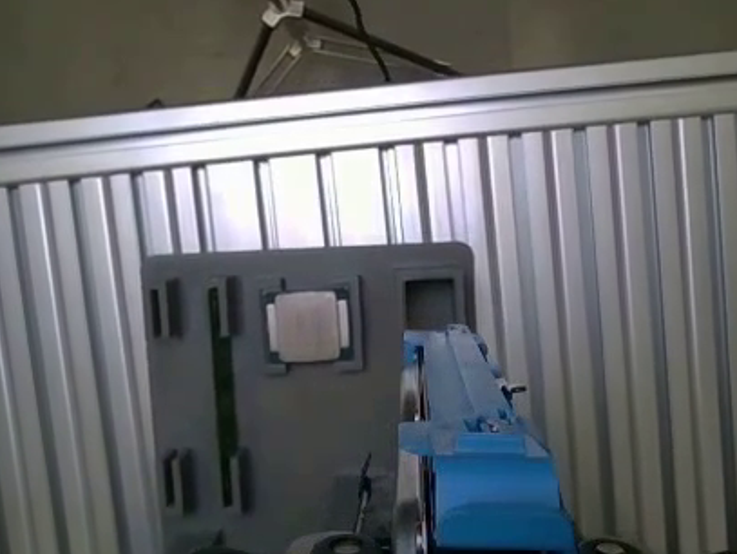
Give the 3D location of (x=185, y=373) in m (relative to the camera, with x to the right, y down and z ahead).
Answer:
(-0.113, 0.060, 0.449)

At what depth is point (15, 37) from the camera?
4.235 ft

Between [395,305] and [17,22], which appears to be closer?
[395,305]

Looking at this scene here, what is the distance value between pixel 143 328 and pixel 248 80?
2.234 ft

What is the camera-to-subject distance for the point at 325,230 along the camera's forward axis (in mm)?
450

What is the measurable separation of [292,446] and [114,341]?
0.13 m

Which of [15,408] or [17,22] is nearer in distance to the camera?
[15,408]

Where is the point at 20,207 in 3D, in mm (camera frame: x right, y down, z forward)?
(-219, -44, 459)

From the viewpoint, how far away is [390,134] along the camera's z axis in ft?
1.46

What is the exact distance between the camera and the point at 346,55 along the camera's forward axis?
3.821 ft

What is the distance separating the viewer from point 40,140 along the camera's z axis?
456mm

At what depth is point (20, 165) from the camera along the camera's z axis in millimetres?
458

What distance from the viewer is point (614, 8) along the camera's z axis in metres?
1.21

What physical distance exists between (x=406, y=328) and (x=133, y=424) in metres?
0.18

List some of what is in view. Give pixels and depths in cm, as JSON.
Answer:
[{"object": "blue rail", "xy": [480, 475], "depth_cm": 11.9}]

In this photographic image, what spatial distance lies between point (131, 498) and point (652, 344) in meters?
0.34

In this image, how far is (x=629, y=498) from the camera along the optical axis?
44.7 cm

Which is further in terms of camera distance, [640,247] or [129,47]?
[129,47]
